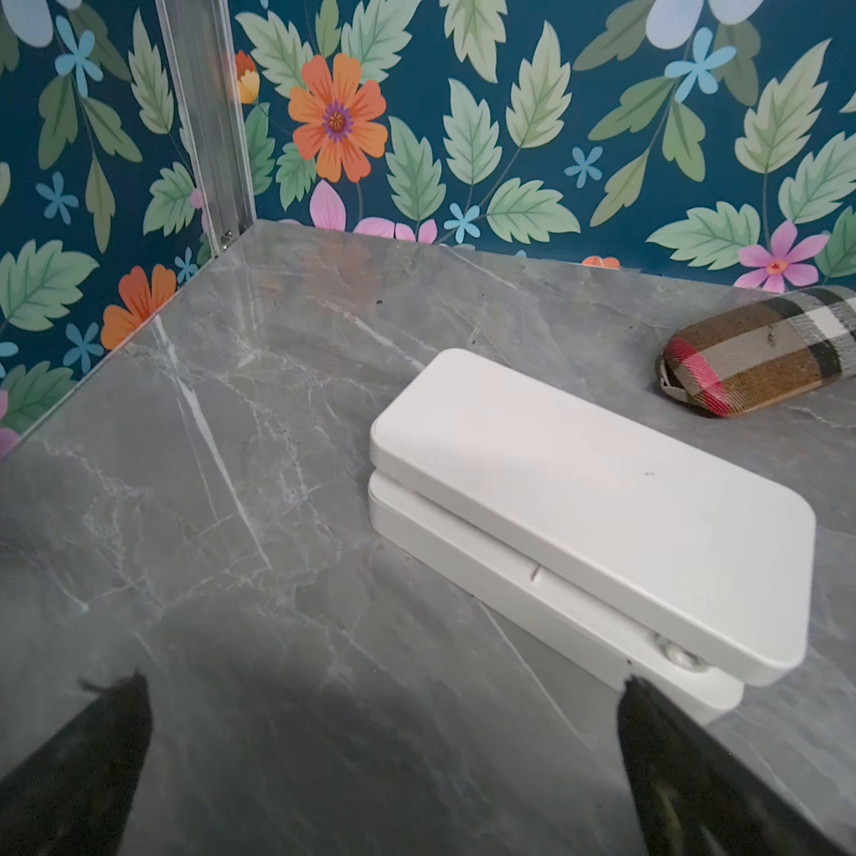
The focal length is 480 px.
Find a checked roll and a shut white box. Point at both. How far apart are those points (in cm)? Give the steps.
Checked roll: at (788, 347), depth ≈ 25.6 cm
Shut white box: at (579, 504), depth ≈ 15.9 cm
Difference in the image plane ≈ 16.4 cm
Depth difference = 25.6 − 15.9 = 9.7 cm
Distance = √(difference in the image plane² + depth difference²) = √(16.4² + 9.7²) = 19.1 cm
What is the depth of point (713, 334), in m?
0.265
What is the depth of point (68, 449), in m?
0.241
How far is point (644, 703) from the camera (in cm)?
8.7
